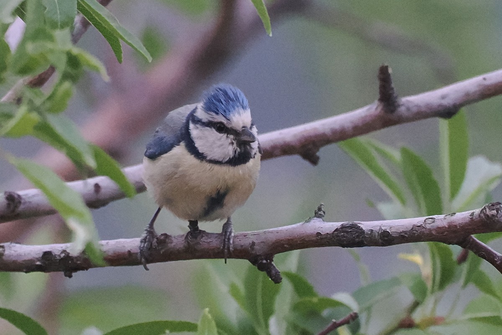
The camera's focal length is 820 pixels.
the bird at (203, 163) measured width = 5 cm
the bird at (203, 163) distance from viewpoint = 34 cm
